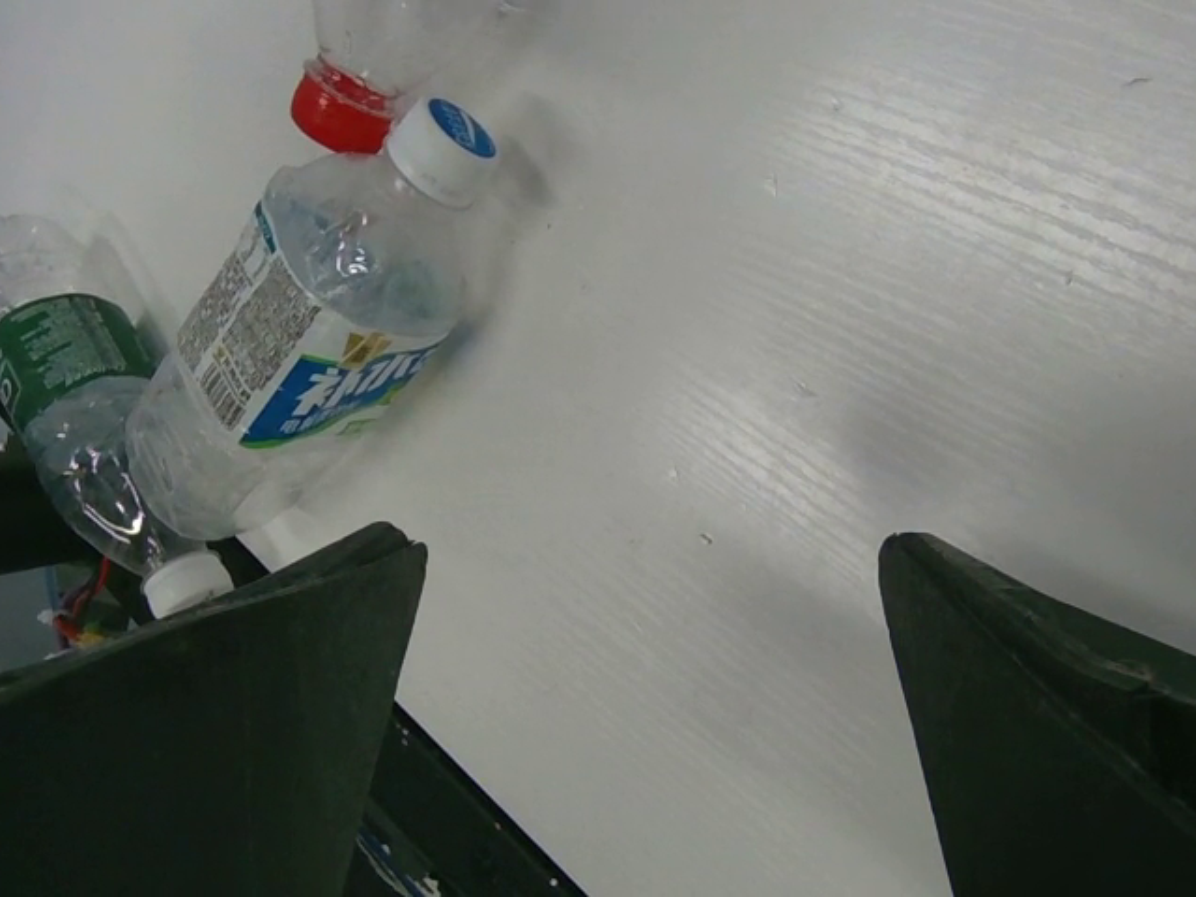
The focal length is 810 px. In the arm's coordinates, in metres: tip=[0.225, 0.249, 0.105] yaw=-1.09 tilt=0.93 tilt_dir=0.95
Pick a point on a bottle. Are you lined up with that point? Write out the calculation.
Bottle: pixel (327, 309)
Spot straight below the gripper: (829, 487)
Gap right in the picture: about -0.143 m
Gap up in the picture: about 0.052 m
Picture right, in the arm's axes = (cos(yaw), sin(yaw)) = (cos(-1.09), sin(-1.09)) = (0.462, -0.887)
Picture up, in the arm's axes = (-sin(yaw), cos(yaw)) = (0.887, 0.462)
Move = gap right * picture right + gap up * picture up = -0.143 * (0.462, -0.887) + 0.052 * (0.887, 0.462) = (-0.020, 0.151) m
Target = tip + move = (0.225, 0.249) + (-0.020, 0.151) = (0.205, 0.400) m
Length of the move = sqrt((-0.020)^2 + 0.151^2) = 0.152 m
Lined up (within 0.02 m)? 0.152 >= 0.02, so no
